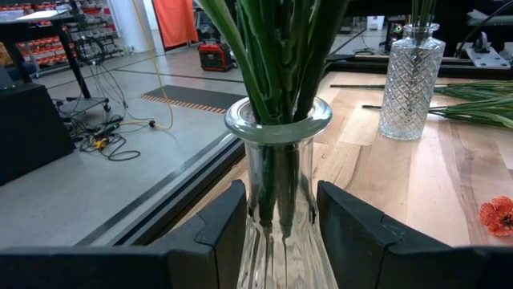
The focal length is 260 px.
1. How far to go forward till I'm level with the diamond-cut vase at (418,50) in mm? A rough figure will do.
209 millimeters
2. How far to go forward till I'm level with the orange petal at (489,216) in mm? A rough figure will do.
82 millimeters
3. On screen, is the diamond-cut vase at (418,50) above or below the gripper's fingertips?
Above
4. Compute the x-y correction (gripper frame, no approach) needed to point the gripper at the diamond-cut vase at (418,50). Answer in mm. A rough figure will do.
Right 166 millimeters, then up 58 millimeters
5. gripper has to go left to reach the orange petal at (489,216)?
No
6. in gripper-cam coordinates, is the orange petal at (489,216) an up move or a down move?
Down
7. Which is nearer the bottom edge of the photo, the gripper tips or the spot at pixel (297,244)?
The spot at pixel (297,244)
